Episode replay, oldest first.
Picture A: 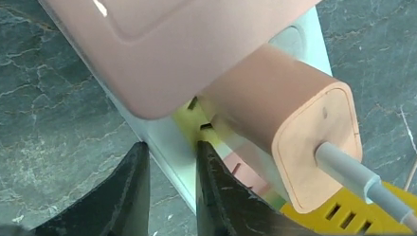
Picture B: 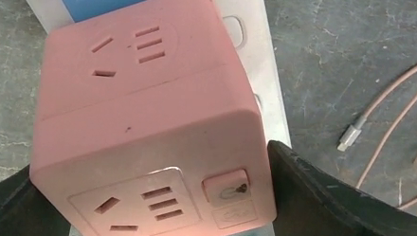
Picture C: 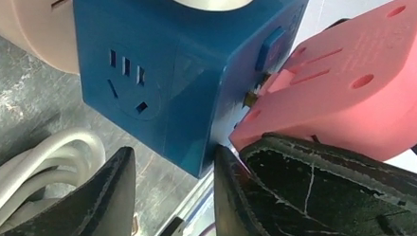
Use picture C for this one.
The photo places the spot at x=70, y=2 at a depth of 13.0 cm.
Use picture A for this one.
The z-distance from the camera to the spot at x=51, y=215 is 16.3 cm.
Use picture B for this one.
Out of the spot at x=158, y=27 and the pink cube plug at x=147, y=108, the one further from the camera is the spot at x=158, y=27.
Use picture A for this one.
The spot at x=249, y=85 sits 11.4 cm from the camera.
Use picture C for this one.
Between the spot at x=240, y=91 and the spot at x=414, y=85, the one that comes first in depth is the spot at x=414, y=85.
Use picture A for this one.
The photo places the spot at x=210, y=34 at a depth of 8.2 cm.
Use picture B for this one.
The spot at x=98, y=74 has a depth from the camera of 11.9 cm.
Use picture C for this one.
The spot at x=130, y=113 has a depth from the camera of 14.3 cm.
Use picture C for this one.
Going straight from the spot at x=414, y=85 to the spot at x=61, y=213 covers 8.3 cm.
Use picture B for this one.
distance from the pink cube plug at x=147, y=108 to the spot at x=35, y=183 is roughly 3.3 cm
